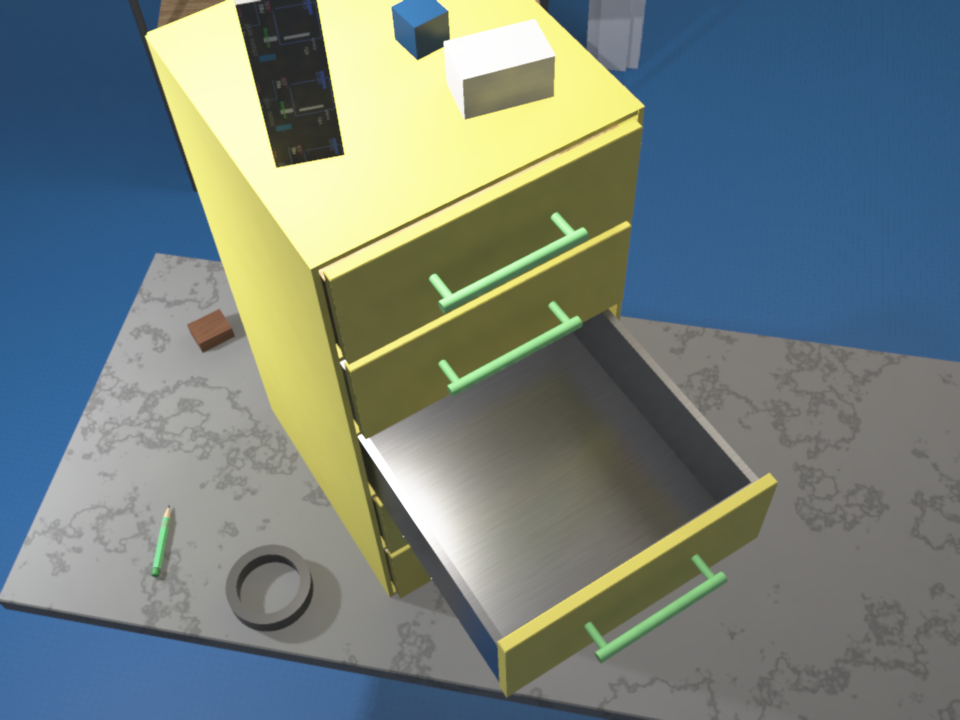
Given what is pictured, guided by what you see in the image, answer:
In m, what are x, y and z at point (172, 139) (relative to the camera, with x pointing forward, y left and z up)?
(2.690, 0.719, 0.516)

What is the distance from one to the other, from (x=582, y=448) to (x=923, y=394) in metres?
0.58

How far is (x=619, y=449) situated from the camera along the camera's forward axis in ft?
3.91

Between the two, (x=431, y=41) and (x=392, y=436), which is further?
(x=392, y=436)

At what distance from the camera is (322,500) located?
1458mm

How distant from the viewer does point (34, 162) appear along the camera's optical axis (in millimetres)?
2661

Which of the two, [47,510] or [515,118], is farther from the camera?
[47,510]

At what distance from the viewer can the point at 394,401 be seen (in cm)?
104.5

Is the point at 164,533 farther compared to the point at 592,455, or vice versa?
the point at 164,533

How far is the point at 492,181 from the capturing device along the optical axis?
0.91 metres

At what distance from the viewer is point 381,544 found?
49.82 inches

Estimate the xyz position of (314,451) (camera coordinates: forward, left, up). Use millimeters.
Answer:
(1355, 195, -108)

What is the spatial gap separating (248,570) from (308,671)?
2.037ft

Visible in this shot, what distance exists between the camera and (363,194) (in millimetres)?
908

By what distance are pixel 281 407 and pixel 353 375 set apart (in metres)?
0.48

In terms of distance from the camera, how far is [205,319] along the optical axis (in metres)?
1.60

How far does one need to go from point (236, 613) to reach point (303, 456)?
22.3 centimetres

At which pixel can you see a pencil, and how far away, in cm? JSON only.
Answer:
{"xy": [161, 544], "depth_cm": 141.9}
